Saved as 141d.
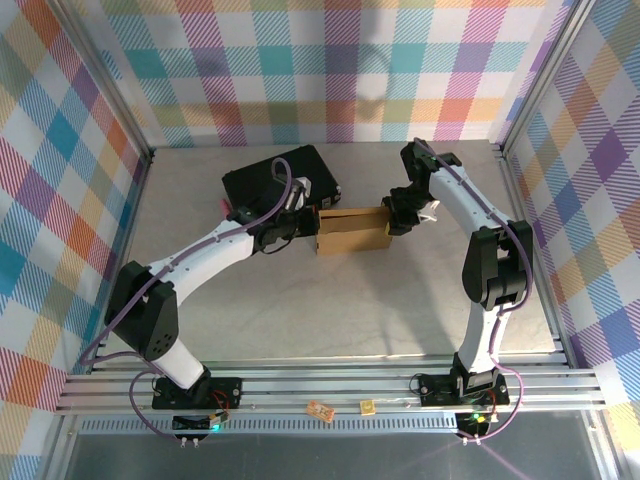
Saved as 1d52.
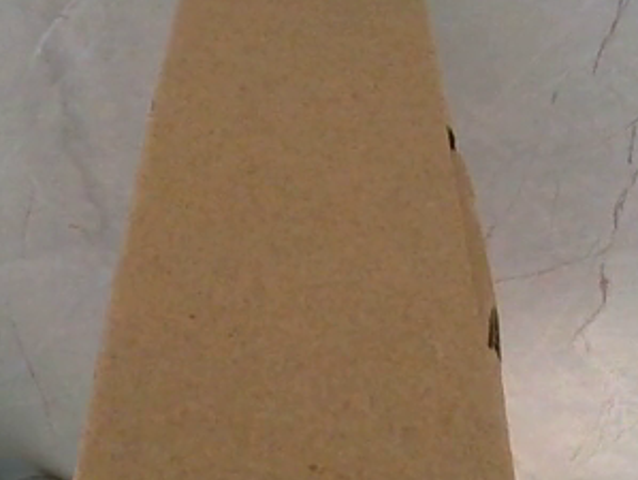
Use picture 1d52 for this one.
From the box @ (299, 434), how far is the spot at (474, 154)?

I get 4.6 in.

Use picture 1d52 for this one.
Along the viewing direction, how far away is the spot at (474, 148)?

Maybe 7.1 in.

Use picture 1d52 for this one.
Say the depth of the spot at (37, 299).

9.1 in from the camera.

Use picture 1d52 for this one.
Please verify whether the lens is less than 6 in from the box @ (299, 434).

yes

